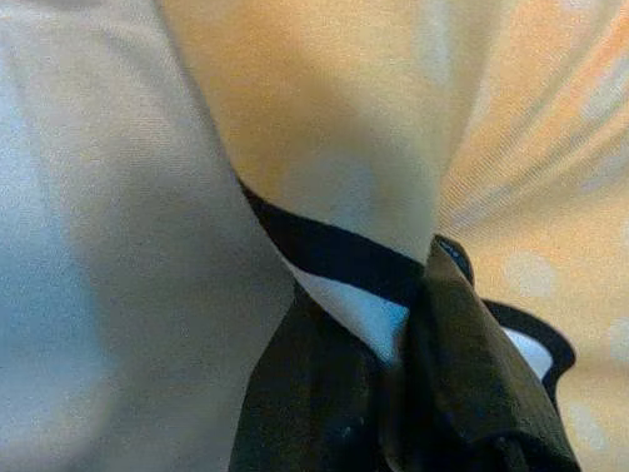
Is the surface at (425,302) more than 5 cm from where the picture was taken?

Yes.

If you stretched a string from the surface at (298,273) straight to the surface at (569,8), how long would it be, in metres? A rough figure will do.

That's roughly 0.07 m.

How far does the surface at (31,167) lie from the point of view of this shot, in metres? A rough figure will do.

Estimated at 0.08 m.

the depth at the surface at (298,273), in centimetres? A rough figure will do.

It's 7 cm away.

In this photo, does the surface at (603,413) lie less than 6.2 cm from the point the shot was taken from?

No.

